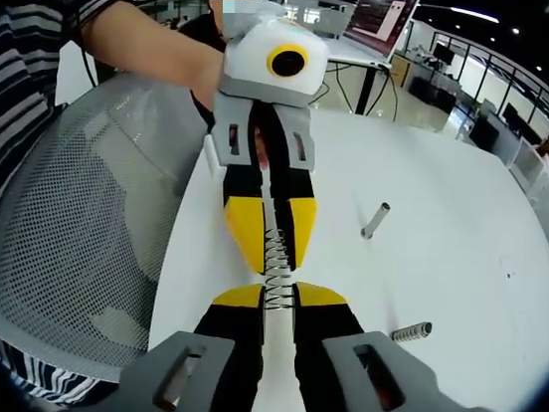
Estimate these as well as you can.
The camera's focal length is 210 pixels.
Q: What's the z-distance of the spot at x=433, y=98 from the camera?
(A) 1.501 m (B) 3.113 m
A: (B)
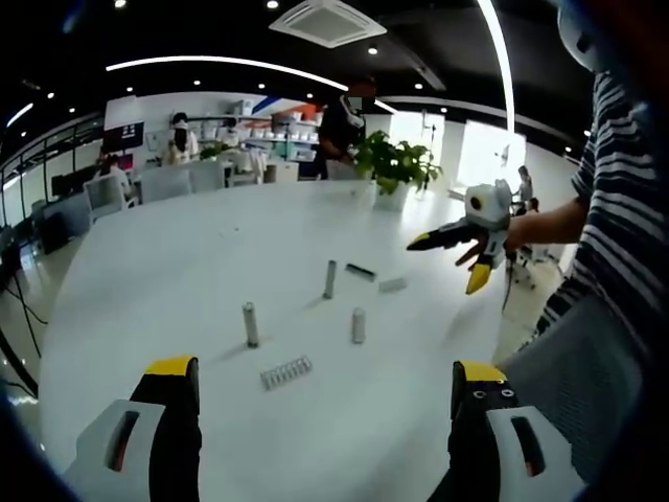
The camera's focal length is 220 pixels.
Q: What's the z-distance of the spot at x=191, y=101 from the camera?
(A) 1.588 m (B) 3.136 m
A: (B)
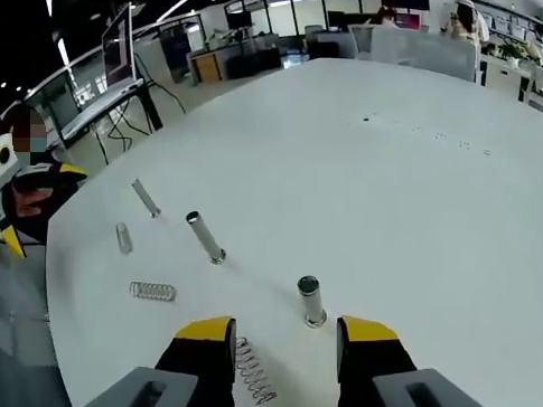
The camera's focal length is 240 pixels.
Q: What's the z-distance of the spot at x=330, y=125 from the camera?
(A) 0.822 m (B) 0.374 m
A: (B)
